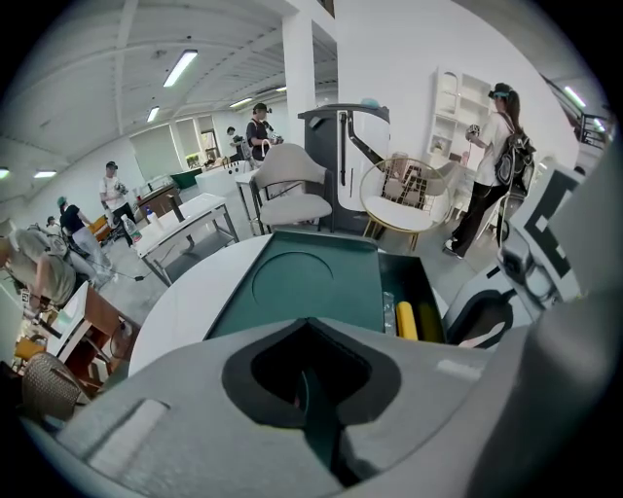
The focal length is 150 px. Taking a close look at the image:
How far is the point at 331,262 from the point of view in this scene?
15.6cm

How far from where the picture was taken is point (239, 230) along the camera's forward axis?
1.968 meters

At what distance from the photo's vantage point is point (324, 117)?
86.8 cm

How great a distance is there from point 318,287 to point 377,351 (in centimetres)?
8.4

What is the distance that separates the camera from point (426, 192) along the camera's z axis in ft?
2.705

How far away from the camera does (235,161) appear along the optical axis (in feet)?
10.891

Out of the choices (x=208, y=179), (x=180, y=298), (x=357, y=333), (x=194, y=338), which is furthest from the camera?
(x=208, y=179)

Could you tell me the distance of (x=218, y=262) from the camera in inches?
10.96

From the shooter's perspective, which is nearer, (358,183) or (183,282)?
(183,282)

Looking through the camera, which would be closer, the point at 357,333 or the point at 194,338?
the point at 357,333

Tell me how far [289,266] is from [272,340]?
8.7 centimetres

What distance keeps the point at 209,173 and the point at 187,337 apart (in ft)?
12.974

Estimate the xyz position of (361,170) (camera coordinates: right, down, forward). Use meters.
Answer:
(0.415, -0.587, 1.010)

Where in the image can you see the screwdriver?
[406, 319]

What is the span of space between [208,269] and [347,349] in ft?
0.964

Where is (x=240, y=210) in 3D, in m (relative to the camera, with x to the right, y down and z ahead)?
(-1.172, -0.648, 2.420)

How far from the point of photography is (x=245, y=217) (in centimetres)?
222.6

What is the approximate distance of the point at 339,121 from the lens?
0.852m
